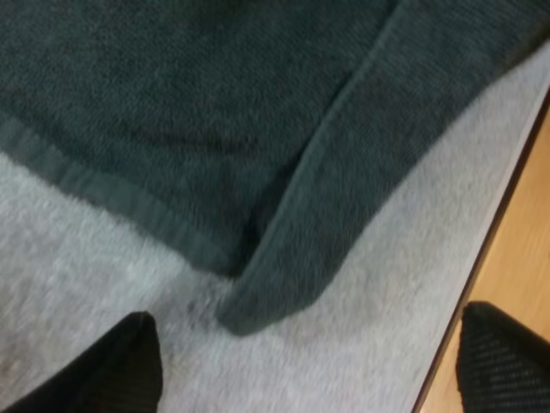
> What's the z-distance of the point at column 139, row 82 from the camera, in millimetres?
225mm
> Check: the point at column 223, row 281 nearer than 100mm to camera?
nope
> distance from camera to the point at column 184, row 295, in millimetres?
233mm
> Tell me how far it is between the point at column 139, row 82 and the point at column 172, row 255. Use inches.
3.0in
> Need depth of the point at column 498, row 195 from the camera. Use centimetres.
33.4cm
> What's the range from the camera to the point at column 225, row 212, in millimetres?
236mm
